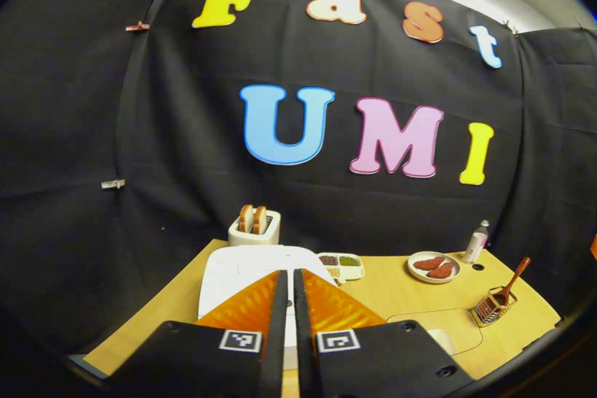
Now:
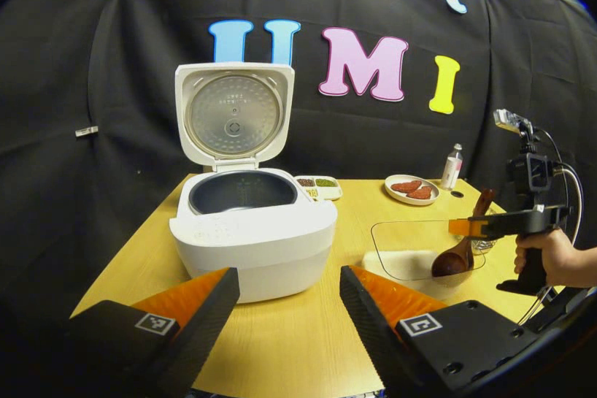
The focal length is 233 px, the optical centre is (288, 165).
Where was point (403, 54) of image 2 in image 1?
[438, 125]
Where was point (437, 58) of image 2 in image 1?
[471, 126]
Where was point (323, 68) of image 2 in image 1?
[356, 144]
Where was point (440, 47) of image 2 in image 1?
[474, 112]
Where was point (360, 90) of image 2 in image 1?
[391, 168]
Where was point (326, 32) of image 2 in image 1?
[360, 103]
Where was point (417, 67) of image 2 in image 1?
[451, 138]
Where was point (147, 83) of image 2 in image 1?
[176, 142]
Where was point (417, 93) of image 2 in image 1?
[448, 166]
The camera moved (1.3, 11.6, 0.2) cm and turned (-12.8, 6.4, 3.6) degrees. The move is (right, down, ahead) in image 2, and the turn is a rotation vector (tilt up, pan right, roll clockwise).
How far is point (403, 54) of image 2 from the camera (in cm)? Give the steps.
In image 1: (438, 125)
Lens distortion: too large to triangulate
Estimated depth ~ 70.1 cm
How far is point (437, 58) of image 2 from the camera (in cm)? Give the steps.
In image 1: (471, 126)
Lens distortion: too large to triangulate
Estimated depth ~ 70.6 cm
